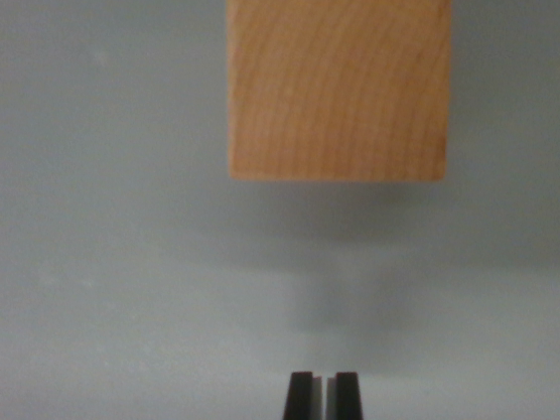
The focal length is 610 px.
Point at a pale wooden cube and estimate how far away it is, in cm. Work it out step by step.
Pixel: (338, 39)
Edge pixels: (229, 68), (449, 68)
Span in the image = 449 - 229 = 220 px
Real span ~ 4.3 cm
Depth = focal length * real span / span in the image = 610 * 4.3 / 220 = 11.9 cm
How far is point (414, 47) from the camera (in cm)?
12.1
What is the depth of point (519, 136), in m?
0.168
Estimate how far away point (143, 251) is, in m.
0.168
